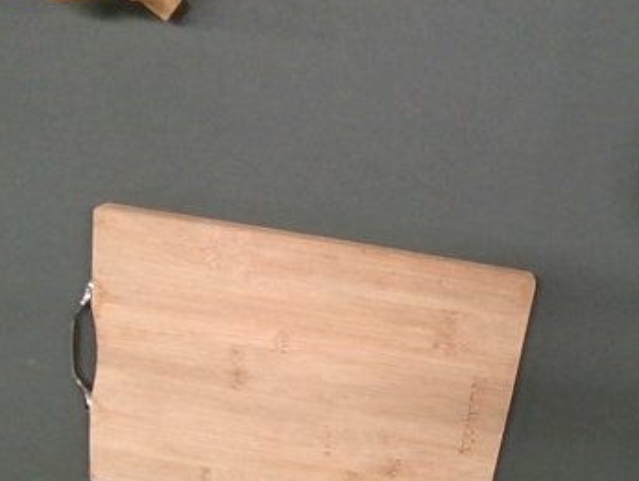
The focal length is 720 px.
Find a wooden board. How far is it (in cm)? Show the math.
Pixel: (287, 374)
Edge pixels: (97, 342), (507, 411)
Apparent span = √((507 − 97)² + (411 − 342)²) = 416 px
Actual span ≈ 32.6 cm
Depth = focal length × actual span ÷ apparent span = 720 × 32.6 ÷ 416 = 56.4 cm
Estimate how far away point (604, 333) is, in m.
0.548
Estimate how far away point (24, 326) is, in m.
0.572
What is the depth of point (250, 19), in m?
0.494
